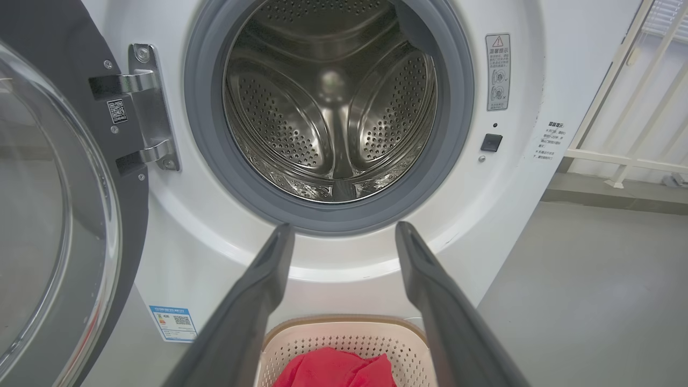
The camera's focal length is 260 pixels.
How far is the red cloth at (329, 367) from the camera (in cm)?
42.7
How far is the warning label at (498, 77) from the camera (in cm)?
29.5
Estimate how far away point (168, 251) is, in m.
0.393
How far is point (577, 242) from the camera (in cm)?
99.8
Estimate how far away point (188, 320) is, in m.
0.471
